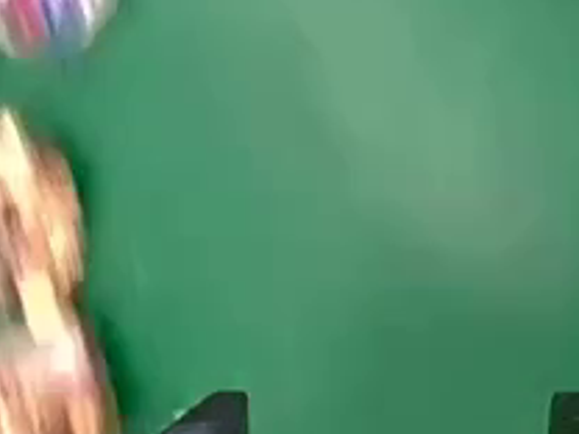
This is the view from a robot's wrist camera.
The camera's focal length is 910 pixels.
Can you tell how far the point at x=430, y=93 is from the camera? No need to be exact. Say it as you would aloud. one hundred seventy-five millimetres
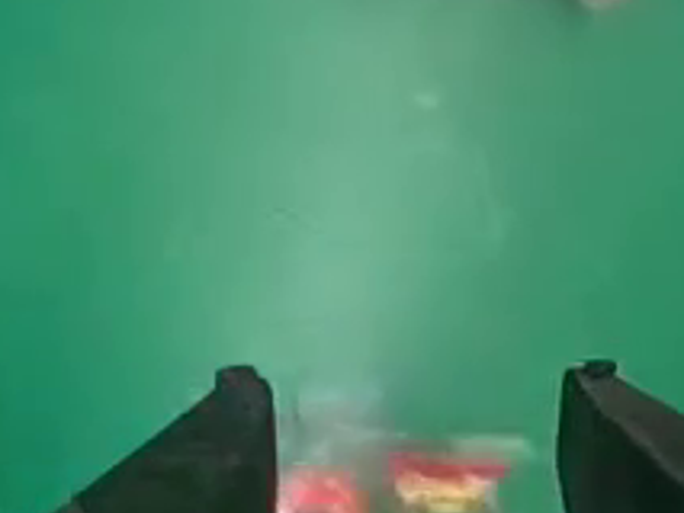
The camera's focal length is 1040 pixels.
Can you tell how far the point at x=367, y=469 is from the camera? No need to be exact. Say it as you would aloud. two hundred twenty-one millimetres
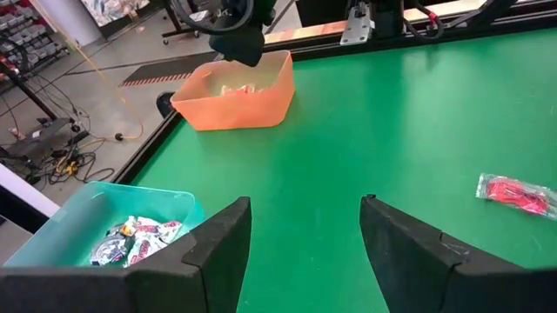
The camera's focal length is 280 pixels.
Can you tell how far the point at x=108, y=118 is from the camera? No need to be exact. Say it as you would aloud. two thousand seven hundred ninety-three millimetres
